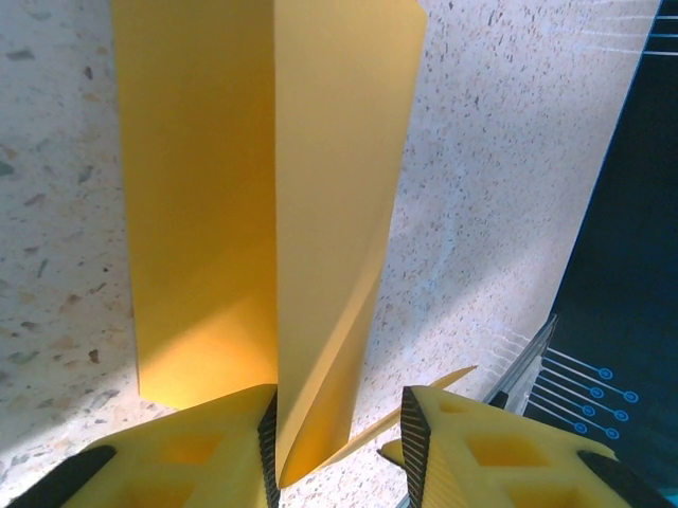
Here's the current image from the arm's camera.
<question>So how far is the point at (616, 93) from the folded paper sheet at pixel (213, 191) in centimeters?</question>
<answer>46.7 cm</answer>
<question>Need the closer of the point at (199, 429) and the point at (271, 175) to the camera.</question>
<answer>the point at (199, 429)</answer>
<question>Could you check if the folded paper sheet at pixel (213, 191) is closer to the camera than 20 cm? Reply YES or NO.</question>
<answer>YES</answer>
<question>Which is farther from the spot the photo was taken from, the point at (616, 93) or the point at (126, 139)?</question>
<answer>the point at (616, 93)</answer>
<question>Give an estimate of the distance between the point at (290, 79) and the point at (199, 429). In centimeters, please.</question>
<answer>7.2 cm</answer>
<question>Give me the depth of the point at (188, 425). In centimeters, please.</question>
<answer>6.9 cm</answer>
